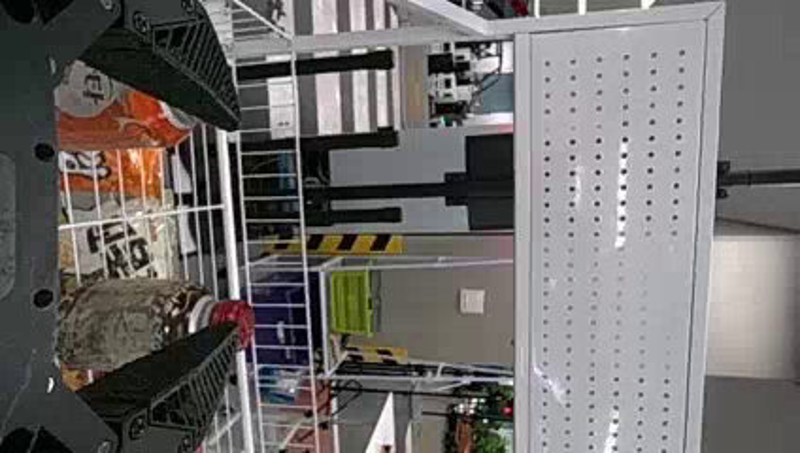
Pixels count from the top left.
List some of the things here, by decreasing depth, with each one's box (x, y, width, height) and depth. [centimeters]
- green plastic crate: [330, 272, 44, 64], 196.8 cm
- orange snack bag: [58, 149, 110, 51], 49.1 cm
- white perforated metal panel: [517, 21, 196, 432], 41.7 cm
- bottle with red cap: [57, 279, 198, 93], 28.4 cm
- orange snack bag: [55, 60, 141, 91], 26.2 cm

